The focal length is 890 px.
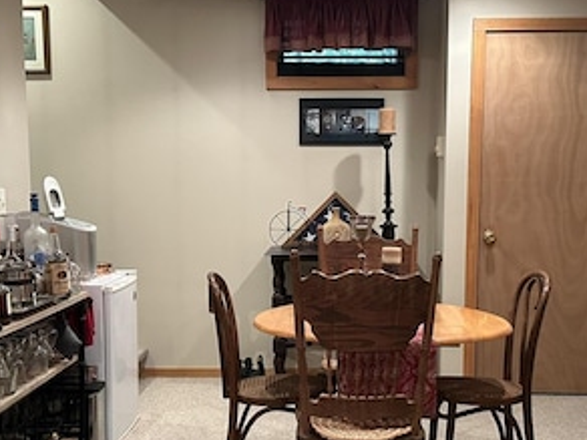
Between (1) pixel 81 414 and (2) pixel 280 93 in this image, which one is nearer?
(1) pixel 81 414

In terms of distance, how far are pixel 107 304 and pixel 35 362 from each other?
0.53 m

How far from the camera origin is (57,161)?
18.3ft

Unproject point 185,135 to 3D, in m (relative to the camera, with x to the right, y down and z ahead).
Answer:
(-0.65, -0.51, 5.50)

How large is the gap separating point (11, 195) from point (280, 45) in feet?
6.16

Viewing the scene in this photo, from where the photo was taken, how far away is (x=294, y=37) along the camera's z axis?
208 inches

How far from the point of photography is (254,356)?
5521 mm

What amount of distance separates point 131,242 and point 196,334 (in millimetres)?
700

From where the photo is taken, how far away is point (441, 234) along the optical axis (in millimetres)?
5189

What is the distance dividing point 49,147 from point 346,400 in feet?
11.1

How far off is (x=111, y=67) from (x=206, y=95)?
0.59m

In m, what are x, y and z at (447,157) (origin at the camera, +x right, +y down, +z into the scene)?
(0.86, -0.34, 4.97)

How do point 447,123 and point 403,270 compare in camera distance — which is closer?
point 403,270

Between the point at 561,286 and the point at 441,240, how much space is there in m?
0.73

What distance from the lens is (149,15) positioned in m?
5.46

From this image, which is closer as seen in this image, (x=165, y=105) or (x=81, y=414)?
(x=81, y=414)

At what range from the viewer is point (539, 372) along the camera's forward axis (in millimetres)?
5026

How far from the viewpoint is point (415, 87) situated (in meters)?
5.38

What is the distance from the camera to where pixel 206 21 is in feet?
17.9

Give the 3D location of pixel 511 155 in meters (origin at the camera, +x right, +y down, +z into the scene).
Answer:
(1.22, -0.35, 4.95)

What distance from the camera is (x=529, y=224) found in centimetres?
496
